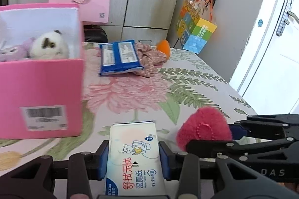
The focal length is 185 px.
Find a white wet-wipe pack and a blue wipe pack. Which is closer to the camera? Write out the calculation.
White wet-wipe pack: pixel (135, 161), depth ≈ 13.1 cm
Blue wipe pack: pixel (119, 56), depth ≈ 36.9 cm
Compare the depths: 13.1 < 36.9
Closer to the camera: white wet-wipe pack
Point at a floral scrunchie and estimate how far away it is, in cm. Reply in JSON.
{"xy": [150, 61], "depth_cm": 38.4}
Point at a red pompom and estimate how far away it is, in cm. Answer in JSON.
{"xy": [204, 131], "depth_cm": 18.6}
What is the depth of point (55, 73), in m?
0.159
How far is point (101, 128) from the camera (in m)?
0.247
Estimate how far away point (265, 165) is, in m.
0.108
